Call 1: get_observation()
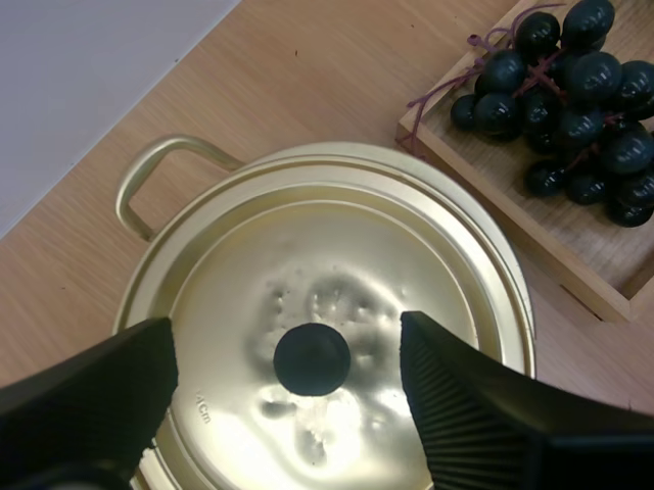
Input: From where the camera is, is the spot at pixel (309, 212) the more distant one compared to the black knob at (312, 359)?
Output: yes
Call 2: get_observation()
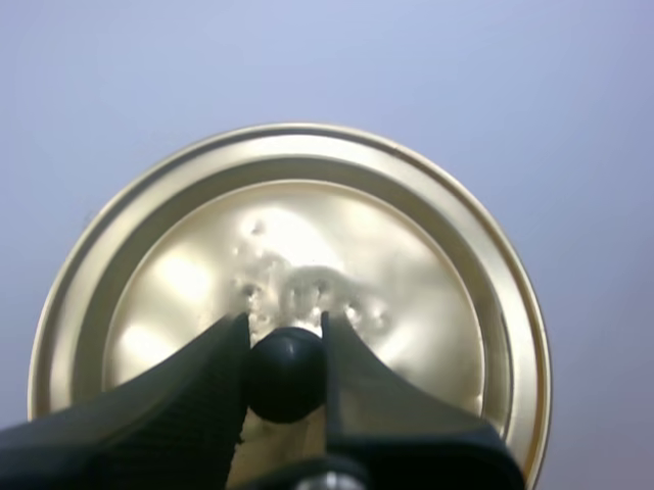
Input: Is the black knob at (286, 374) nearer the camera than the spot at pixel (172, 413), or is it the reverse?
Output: the spot at pixel (172, 413)
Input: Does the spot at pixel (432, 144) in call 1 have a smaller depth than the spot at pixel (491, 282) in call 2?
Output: no
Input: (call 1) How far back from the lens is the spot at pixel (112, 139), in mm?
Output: 267mm
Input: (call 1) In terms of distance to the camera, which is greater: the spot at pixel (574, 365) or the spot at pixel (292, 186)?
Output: the spot at pixel (574, 365)
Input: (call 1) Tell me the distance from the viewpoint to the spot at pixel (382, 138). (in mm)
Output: 251mm
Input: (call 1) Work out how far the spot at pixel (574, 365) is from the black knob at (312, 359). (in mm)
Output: 170mm
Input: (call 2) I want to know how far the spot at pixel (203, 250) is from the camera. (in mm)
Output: 155mm
